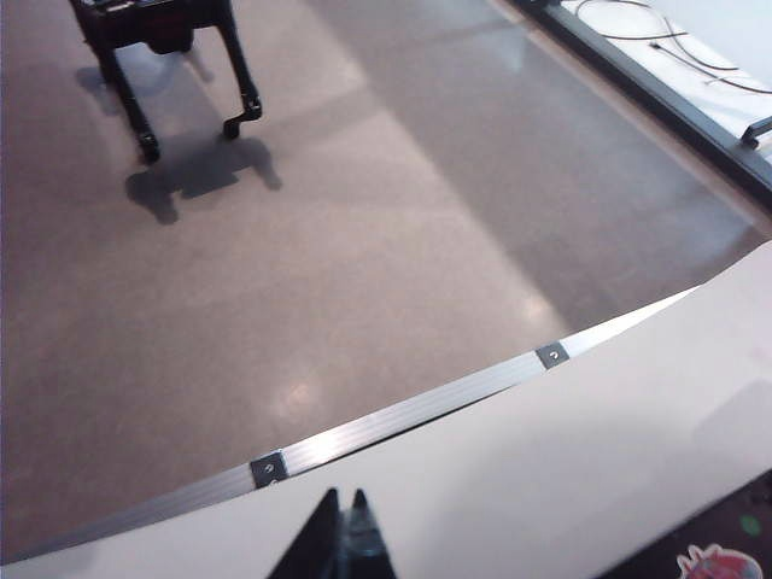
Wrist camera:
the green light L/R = right
